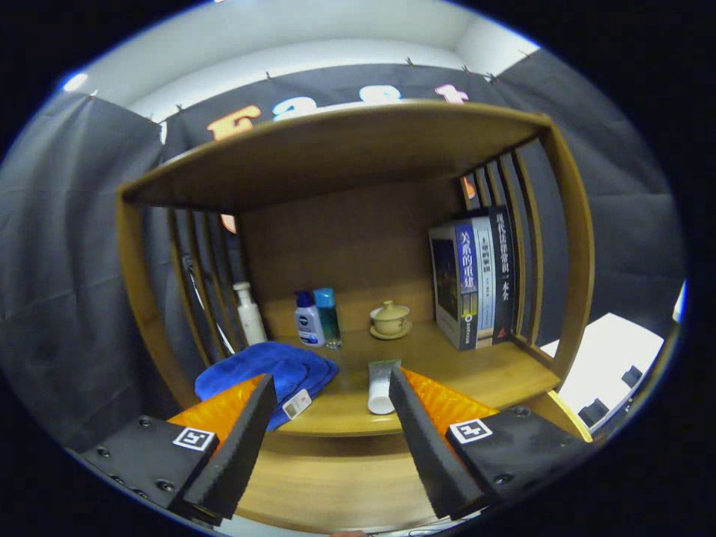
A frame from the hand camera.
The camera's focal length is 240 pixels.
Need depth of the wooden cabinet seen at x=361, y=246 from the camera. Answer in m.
0.578 metres
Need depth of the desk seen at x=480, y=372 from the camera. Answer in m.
0.316 metres
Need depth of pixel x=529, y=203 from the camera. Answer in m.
0.298 metres
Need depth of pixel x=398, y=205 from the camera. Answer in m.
0.563 metres
